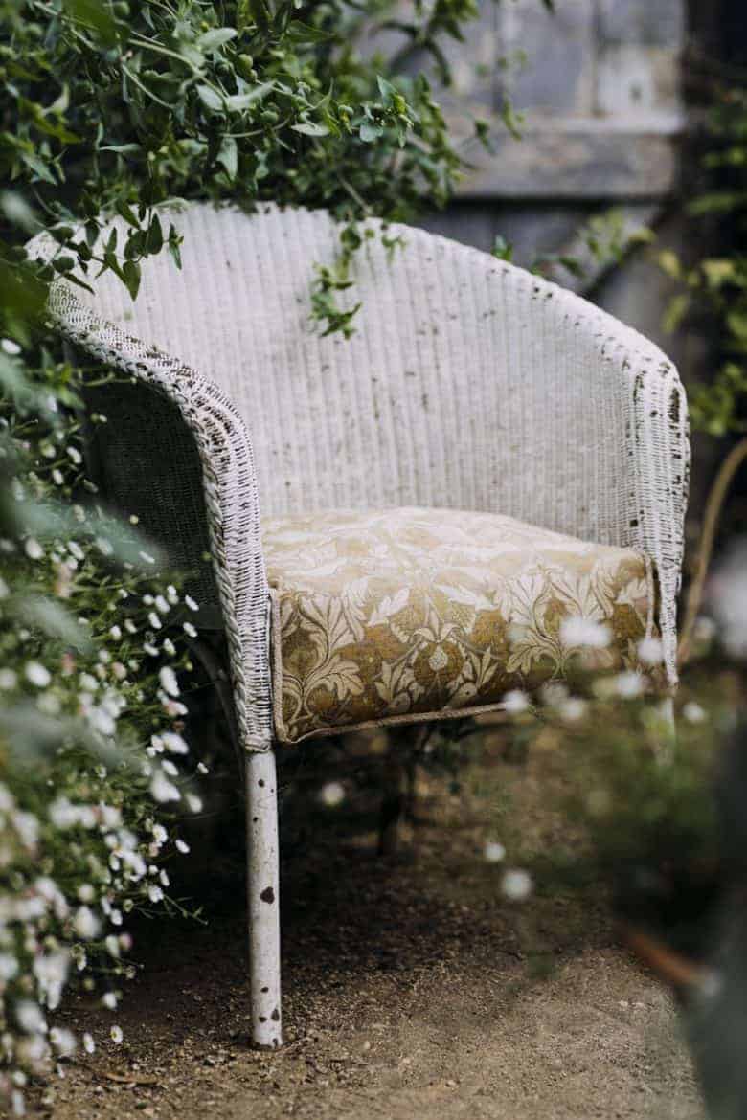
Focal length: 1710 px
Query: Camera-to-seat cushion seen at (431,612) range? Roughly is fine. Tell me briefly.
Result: The depth is 2.1 m.
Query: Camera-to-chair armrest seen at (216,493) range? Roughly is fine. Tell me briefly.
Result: The depth is 2.0 m.
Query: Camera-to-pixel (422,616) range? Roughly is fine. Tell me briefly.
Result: The depth is 2.1 m.
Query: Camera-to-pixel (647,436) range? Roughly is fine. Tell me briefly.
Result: The depth is 2.3 m.
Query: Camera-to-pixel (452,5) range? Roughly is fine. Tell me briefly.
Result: The depth is 2.7 m.
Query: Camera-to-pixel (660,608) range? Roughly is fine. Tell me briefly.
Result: The depth is 2.2 m.
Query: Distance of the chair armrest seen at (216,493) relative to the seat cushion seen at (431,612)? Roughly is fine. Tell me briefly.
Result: Looks like 0.3 m.
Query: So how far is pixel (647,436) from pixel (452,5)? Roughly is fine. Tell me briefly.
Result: It's about 0.9 m.
